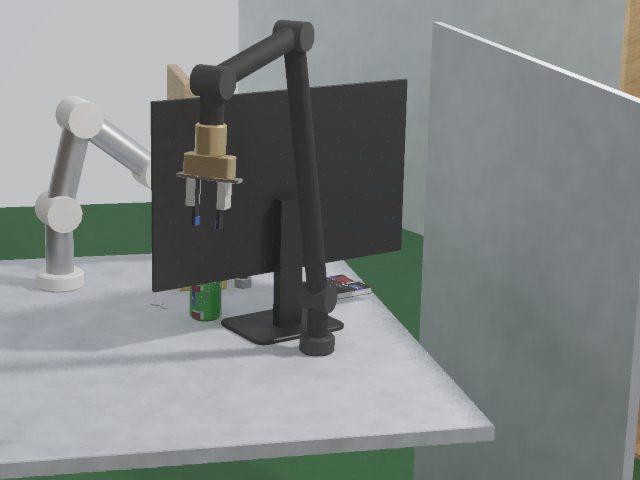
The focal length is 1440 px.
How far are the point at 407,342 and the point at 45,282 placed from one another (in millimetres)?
841

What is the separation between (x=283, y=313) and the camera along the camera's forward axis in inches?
117.37

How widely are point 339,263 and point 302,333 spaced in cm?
63.0

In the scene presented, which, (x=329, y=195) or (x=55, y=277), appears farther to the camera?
(x=55, y=277)

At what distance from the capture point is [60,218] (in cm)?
317.8

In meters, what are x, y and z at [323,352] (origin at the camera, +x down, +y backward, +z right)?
(0.222, -2.849, 0.007)

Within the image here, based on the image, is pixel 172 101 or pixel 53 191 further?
pixel 53 191

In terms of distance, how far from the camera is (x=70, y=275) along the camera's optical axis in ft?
10.579

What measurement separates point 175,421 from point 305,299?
43.7 cm

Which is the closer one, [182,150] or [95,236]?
[182,150]

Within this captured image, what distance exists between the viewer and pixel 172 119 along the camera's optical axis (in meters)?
2.756

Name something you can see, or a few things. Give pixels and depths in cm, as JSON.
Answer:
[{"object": "jar", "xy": [205, 301], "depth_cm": 302.8}]

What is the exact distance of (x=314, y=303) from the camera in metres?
2.829

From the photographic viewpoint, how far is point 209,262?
288.0cm

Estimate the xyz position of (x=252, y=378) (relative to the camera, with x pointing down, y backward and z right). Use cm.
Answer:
(26.2, -272.9, -12.8)

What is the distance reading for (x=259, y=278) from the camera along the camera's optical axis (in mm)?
3355

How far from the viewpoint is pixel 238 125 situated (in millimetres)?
2844

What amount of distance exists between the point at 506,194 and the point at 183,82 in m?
1.935
